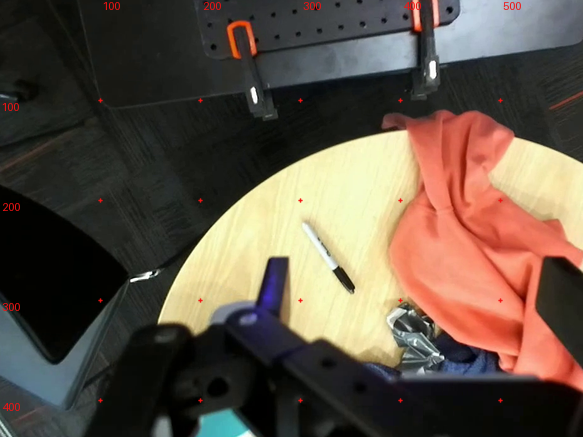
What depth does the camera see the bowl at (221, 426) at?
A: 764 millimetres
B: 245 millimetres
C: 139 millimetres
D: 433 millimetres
A
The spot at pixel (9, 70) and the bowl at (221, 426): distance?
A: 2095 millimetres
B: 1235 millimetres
B
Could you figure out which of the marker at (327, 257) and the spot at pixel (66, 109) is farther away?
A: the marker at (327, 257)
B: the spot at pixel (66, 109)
B
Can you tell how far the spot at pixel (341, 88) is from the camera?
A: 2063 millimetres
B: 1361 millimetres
B
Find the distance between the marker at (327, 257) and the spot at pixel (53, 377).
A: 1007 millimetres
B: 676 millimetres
B
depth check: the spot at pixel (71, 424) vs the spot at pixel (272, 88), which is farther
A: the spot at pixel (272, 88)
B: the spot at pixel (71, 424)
B
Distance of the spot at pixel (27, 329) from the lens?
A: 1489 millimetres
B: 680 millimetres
B
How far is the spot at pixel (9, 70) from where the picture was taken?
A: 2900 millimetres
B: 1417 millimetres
B
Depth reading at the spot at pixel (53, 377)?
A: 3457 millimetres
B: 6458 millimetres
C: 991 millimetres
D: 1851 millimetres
C
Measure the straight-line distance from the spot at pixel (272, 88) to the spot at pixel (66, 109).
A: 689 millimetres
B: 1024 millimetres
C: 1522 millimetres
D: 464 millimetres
B
